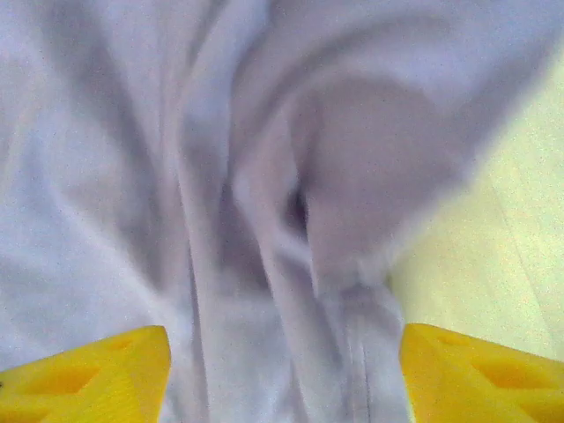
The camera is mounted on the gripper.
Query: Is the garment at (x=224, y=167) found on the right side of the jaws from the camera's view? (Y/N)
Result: N
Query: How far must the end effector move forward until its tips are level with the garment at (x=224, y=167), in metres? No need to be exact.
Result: 0.07 m
